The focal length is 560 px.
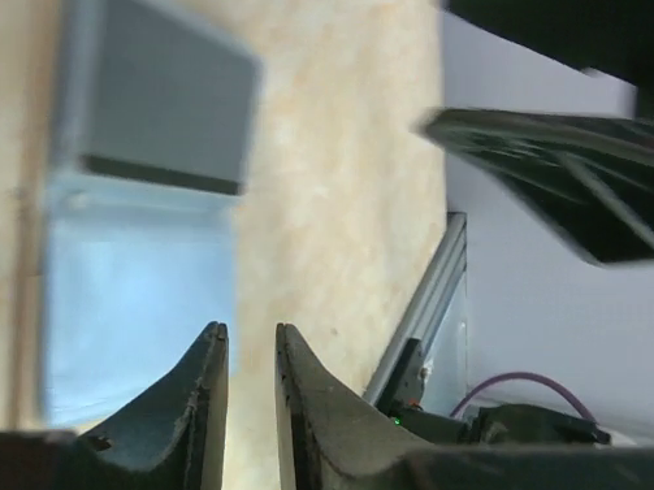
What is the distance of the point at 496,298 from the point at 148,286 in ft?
2.054

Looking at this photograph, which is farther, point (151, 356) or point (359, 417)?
point (151, 356)

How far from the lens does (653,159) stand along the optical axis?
14.4 centimetres

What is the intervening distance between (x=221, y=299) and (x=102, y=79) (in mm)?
103

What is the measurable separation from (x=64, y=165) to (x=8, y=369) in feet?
0.197

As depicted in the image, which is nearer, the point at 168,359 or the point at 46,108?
the point at 46,108

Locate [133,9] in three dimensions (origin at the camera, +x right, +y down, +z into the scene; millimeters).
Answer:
(-57, -69, 161)

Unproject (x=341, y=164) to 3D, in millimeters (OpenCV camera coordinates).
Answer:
(7, -49, 350)

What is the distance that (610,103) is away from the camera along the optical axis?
57.7cm

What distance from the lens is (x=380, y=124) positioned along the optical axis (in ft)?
1.337

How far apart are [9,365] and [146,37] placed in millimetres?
106

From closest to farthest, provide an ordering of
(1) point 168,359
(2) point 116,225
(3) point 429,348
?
1. (2) point 116,225
2. (1) point 168,359
3. (3) point 429,348

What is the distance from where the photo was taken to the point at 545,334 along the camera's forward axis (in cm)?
74.7

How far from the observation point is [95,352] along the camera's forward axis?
16.5 centimetres

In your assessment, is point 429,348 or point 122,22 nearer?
point 122,22

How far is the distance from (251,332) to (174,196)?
10.0 centimetres

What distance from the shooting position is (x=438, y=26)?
1.687ft

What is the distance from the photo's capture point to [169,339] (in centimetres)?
19.7

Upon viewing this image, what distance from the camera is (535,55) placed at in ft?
1.885

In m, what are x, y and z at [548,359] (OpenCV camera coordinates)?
(0.283, 0.149, 0.767)

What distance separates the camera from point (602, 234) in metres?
0.185

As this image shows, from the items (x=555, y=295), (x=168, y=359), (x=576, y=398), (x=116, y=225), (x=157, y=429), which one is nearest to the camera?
(x=157, y=429)

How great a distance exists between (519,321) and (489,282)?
0.219ft
